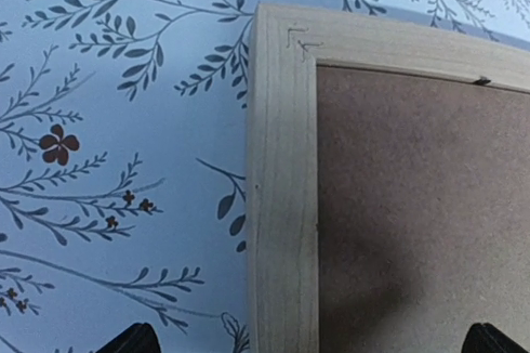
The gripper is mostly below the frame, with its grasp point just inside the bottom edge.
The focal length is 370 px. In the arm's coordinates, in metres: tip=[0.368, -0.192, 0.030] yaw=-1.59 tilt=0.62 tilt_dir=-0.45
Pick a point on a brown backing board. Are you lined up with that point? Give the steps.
Brown backing board: at (502, 208)
Spot straight below the gripper: (304, 340)
Gap right in the picture ≈ 0.089 m
Gap up in the picture ≈ 0.038 m
Picture right, in the arm's axes = (cos(yaw), sin(yaw)) = (cos(-1.59), sin(-1.59)) = (-0.019, -1.000)
Picture up, in the arm's axes = (-sin(yaw), cos(yaw)) = (1.000, -0.019)
Move = gap right × picture right + gap up × picture up = 0.089 × (-0.019, -1.000) + 0.038 × (1.000, -0.019) = (0.036, -0.090) m
New position = tip + move = (0.368, -0.192) + (0.036, -0.090) = (0.404, -0.282) m
Length of the move = √(0.036² + (-0.090)²) = 0.097 m
Lined up (within 0.02 m)? 0.097 ≥ 0.02, so no
